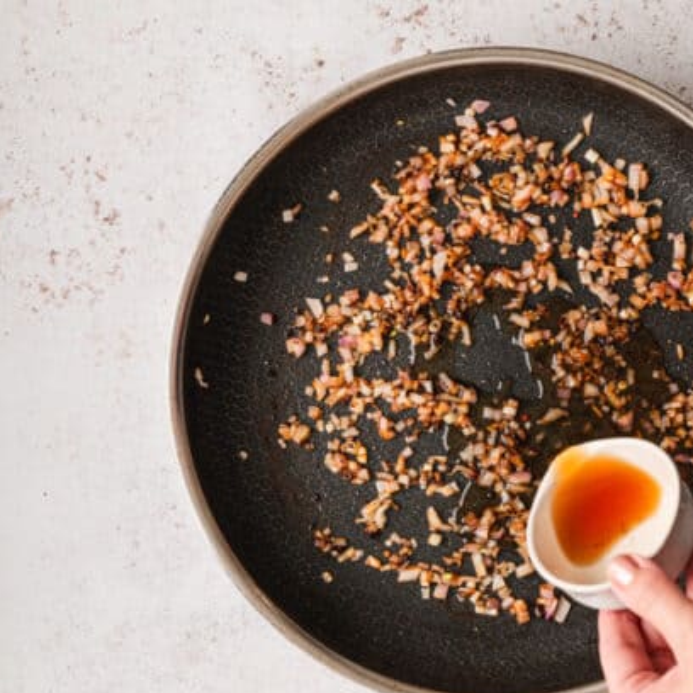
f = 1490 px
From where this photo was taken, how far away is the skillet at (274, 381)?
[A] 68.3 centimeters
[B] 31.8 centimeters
[A] 68.3 centimeters
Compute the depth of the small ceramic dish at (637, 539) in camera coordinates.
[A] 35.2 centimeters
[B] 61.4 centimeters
[B] 61.4 centimeters
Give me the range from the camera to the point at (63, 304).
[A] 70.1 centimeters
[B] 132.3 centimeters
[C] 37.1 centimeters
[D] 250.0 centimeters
[A] 70.1 centimeters
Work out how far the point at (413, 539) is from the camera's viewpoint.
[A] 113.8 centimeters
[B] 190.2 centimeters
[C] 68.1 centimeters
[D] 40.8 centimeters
[C] 68.1 centimeters
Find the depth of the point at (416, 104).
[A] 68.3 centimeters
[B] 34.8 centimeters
[A] 68.3 centimeters
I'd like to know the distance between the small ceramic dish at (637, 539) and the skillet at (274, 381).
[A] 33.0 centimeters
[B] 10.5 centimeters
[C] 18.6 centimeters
[C] 18.6 centimeters
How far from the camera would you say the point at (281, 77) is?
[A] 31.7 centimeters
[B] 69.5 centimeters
[B] 69.5 centimeters
